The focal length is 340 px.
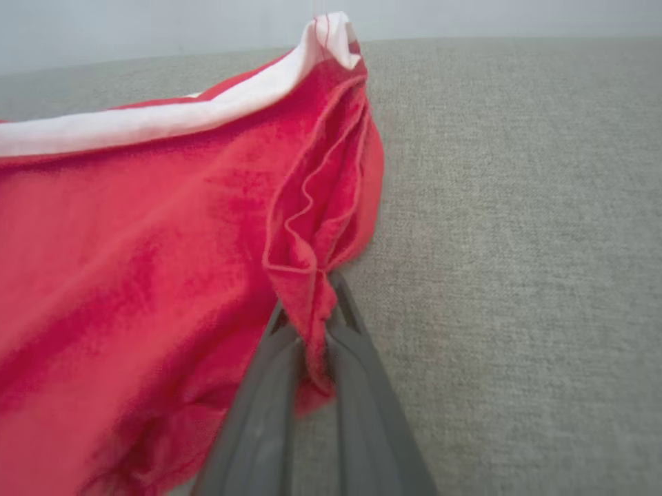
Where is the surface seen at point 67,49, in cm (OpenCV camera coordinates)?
(-31.1, -23.5, 39.8)

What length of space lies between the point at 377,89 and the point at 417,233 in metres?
0.094

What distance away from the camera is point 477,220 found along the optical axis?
11.9cm

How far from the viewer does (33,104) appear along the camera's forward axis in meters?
0.228

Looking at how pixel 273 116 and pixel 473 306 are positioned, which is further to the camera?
pixel 273 116

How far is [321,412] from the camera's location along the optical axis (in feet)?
0.296

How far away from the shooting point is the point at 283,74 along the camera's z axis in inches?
5.68

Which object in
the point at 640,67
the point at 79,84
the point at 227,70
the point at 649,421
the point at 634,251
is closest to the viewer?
the point at 649,421

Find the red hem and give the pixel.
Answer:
[307, 276]

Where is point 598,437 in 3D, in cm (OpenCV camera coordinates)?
(6.8, 4.8, 7.9)

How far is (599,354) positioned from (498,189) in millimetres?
64

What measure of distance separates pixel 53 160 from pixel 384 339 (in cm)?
16.3

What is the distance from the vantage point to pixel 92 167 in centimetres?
14.8

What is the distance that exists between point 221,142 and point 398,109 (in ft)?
0.270

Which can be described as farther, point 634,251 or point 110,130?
point 110,130

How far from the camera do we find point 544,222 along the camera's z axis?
0.116 m

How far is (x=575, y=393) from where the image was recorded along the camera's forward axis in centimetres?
8.5

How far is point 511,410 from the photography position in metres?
0.085
